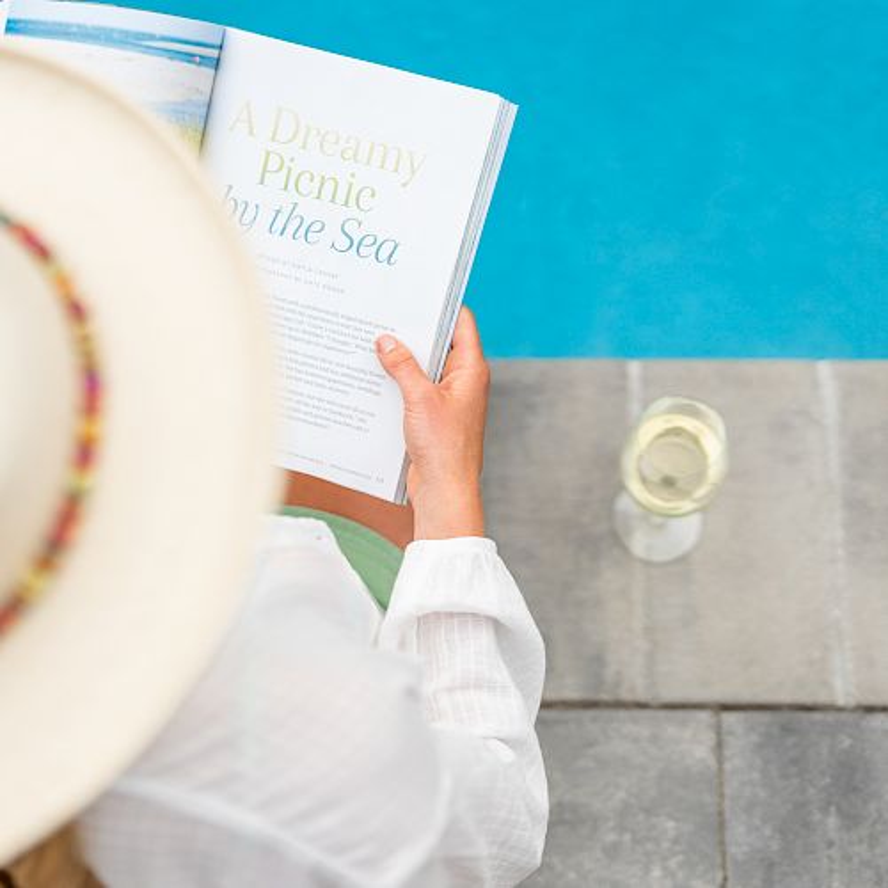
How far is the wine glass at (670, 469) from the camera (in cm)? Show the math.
Edge pixels: (697, 401), (634, 556)
True span ≈ 19.8 cm
Apparent span = √((697 − 634)² + (556 − 401)²) = 167 px
Focal length ≈ 1050 px
Distance from the camera = focal length × true span / apparent span = 1050 × 19.8 / 167 = 124.5 cm
